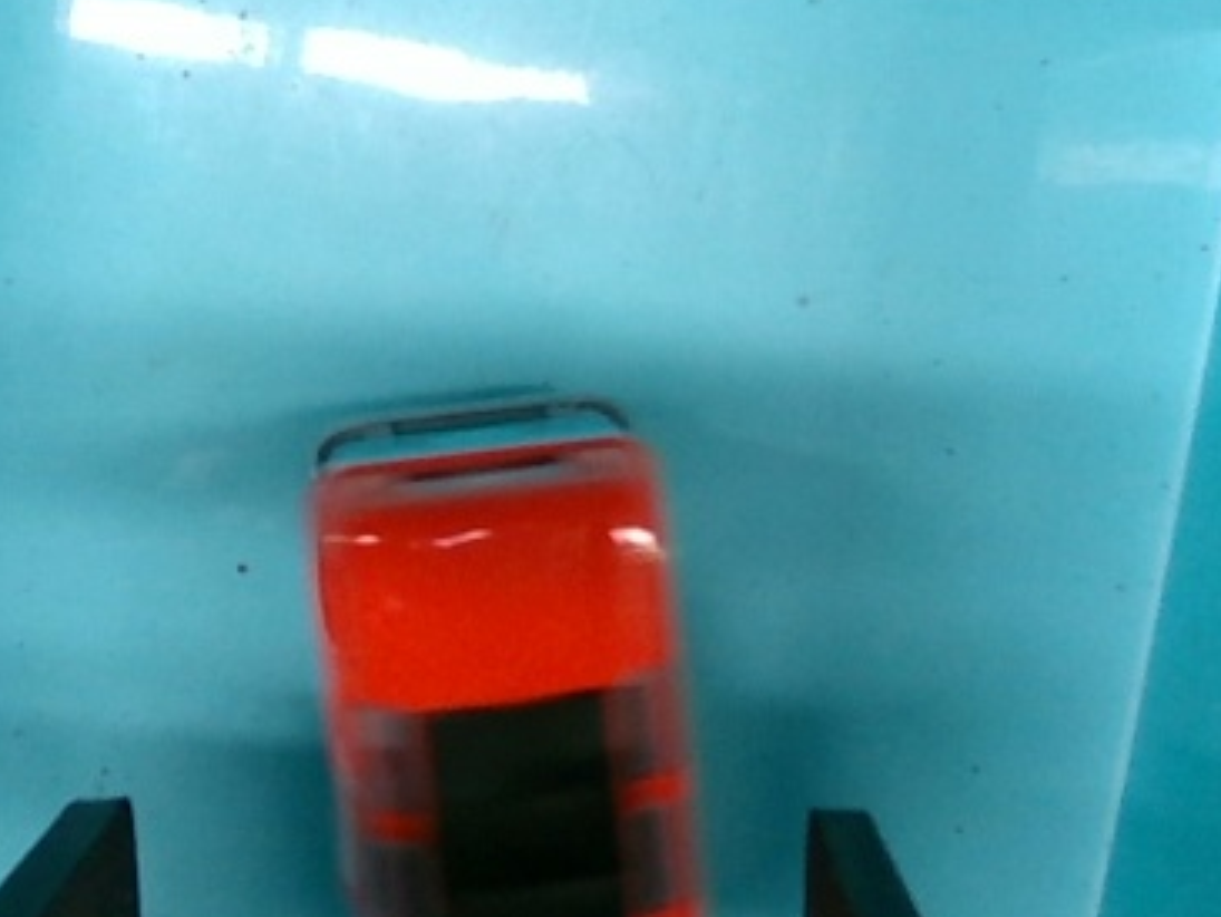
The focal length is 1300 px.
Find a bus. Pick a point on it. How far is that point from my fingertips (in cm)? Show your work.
Where the fingertips would meet: at (481, 854), depth ≈ 16.4 cm
Bus: at (510, 751), depth ≈ 16.3 cm
Forward = object depth − fingertip depth = 16.3 − 16.4 = -0.1 cm
Right of the fingertips ≈ 0.4 cm
Down from the fingertips ≈ -1.3 cm
Total distance = √(forward² + right² + down²) = √((-0.1)² + 0.4² + (-1.3)²) = 1.4 cm
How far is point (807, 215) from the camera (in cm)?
21.5
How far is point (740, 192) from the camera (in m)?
0.214
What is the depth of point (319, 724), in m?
0.217
